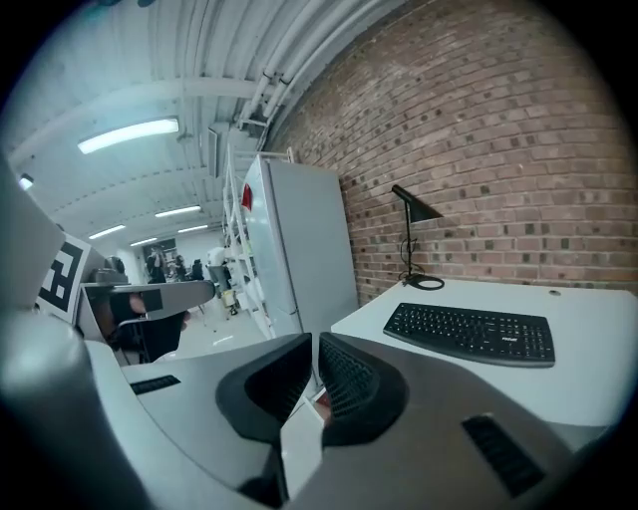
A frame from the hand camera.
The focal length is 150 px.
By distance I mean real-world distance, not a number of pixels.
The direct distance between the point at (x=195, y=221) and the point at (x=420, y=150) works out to 549.5 cm.
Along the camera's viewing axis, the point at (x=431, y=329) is 30.9 cm out.
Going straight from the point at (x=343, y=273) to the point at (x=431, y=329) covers 67.5 cm.
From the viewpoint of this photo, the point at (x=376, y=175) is 80.1 cm away.
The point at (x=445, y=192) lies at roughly 54.1 cm from the camera.
